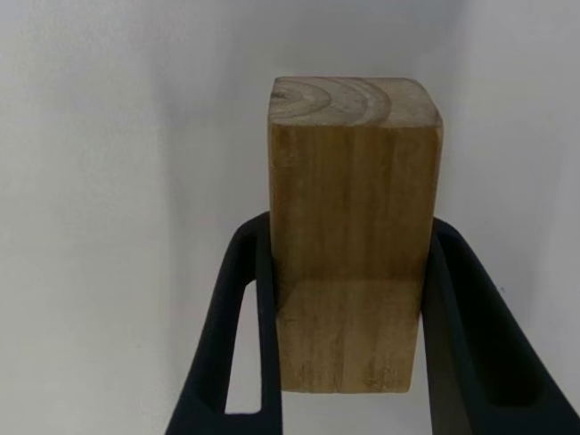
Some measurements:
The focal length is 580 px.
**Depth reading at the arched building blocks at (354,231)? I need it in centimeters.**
10.1 centimetres

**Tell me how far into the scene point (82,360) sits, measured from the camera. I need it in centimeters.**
17.5 centimetres

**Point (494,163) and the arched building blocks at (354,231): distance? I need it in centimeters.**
8.0 centimetres

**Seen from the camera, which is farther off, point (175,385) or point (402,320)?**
Point (175,385)

